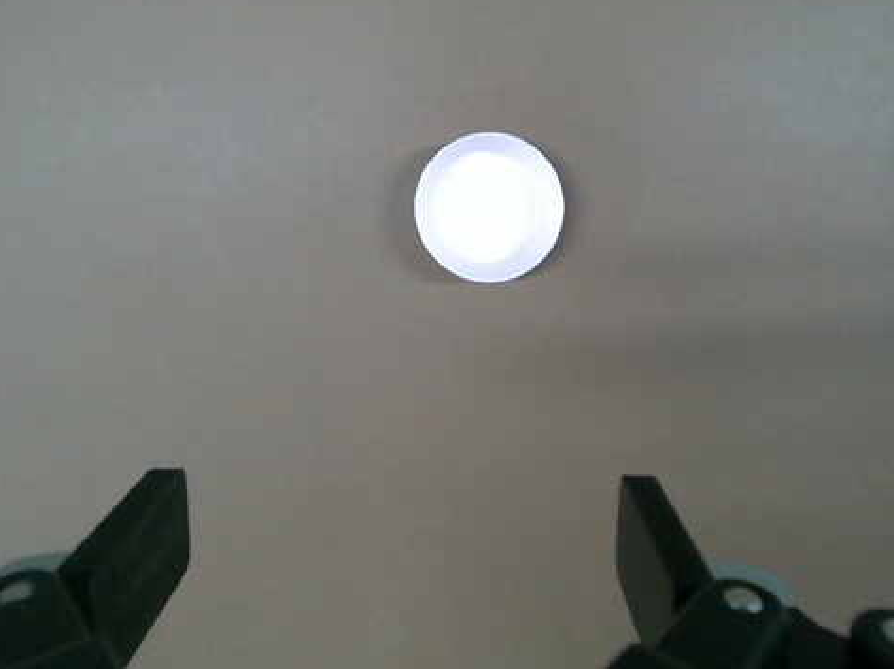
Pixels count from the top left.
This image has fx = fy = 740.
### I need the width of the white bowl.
12.7 cm

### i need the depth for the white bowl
62.7 cm

